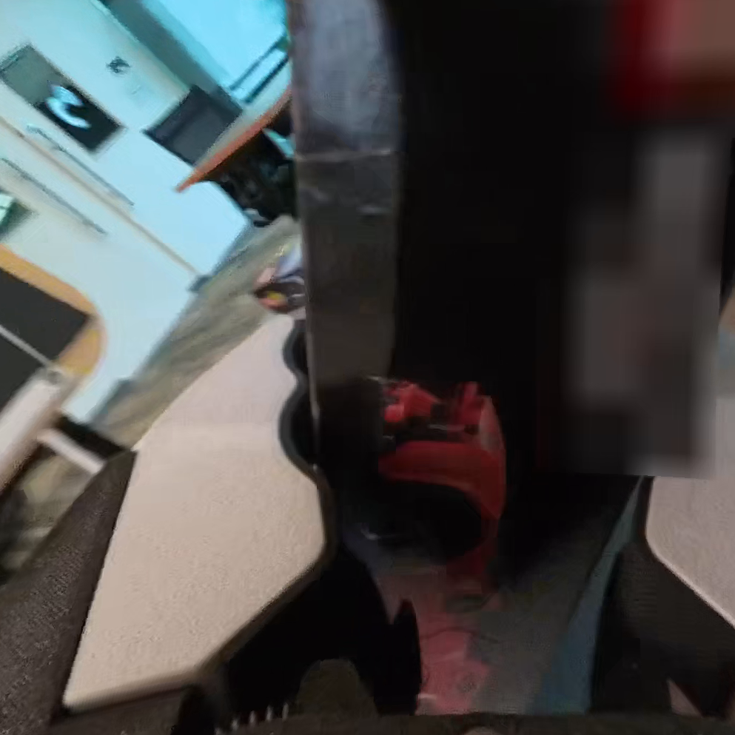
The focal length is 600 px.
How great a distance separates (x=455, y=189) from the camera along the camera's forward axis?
7.2cm

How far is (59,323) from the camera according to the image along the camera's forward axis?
1.625 ft

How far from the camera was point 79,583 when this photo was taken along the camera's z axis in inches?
3.10

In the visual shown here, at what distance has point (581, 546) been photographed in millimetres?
95

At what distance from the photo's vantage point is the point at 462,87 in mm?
66

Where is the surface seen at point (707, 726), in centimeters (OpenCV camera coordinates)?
(3.0, 3.1, 4.8)

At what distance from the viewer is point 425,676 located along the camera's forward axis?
0.345ft

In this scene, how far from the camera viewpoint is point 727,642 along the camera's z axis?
57 millimetres

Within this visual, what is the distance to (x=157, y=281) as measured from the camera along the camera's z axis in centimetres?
522.3

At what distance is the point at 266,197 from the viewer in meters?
2.91
